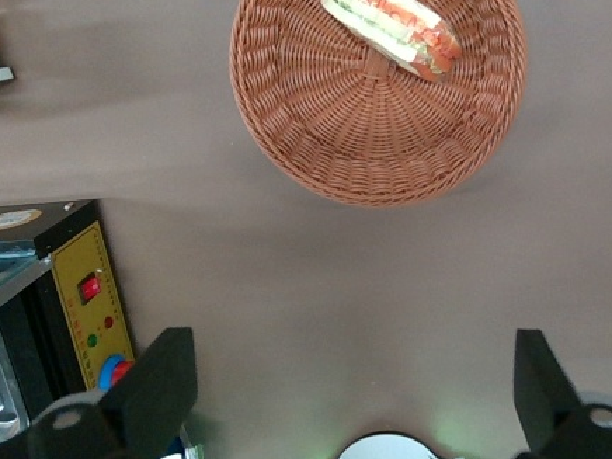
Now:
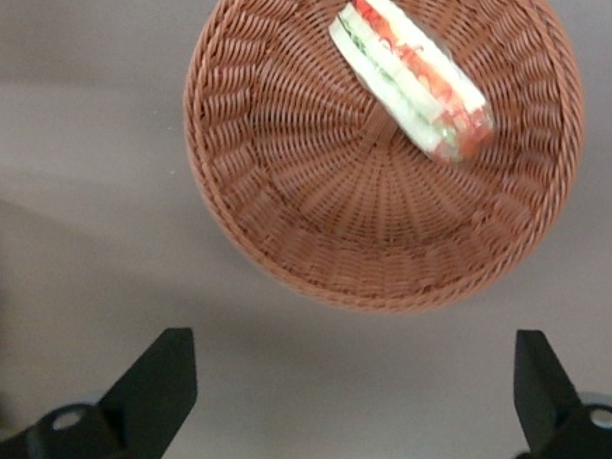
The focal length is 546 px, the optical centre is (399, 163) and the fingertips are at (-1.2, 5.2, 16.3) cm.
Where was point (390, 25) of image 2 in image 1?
out of view
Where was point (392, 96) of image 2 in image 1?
[377, 34]
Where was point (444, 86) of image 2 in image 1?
[410, 16]
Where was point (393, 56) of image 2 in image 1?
[371, 7]
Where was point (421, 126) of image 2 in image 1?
[402, 47]
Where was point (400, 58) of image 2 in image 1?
[376, 6]
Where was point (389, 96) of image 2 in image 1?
[375, 34]
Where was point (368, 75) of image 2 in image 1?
[357, 25]
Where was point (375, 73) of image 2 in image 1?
[361, 22]
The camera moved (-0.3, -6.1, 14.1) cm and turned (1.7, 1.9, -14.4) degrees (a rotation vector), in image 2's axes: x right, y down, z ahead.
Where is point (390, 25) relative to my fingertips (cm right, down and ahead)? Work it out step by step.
In image 1: out of view, so can't triangulate
Depth by eye ≈ 36.1 cm
Right of the camera = (x - centre x) × depth / focal length = (390 - 399) × 36.1 / 546 = -0.6 cm
Down from the camera = (y - centre y) × depth / focal length = (25 - 163) × 36.1 / 546 = -9.1 cm
From the fingertips = (right, down, depth) - fingertips = (-0.6, -9.1, 36.1) - (-1.2, 5.2, 16.3) = (0.6, -14.3, 19.8) cm
Is that point where the fingertips would close? no
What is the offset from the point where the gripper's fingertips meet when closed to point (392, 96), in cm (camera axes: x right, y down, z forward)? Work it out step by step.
In image 1: (377, 34)
Lens distortion: small
Corrected for the turn = (377, 34) rotated by (-1.7, -1.9, 14.4) degrees = (390, 47)
Shift in y = 47 - 96 = -49 px
Pixels from centre = 47 - 163 = -116 px
Depth = (focal length × move down - pixels from centre × move ahead) / shift = (546 × (-6.1) - (-116) × 14.1) / (-49) = (-3330.6 - (-1635.6)) / (-49) = -1695 / (-49) = 34.6 cm
Right of the camera = (x - centre x) × depth / focal length = (392 - 399) × 34.6 / 546 = -0.4 cm
Down from the camera = (y - centre y) × depth / focal length = (96 - 163) × 34.6 / 546 = -4.2 cm
From the fingertips = (right, down, depth) - fingertips = (-0.4, -4.2, 34.6) - (-1.2, 5.2, 16.3) = (0.8, -9.4, 18.3) cm
Is that point where the fingertips would close? no
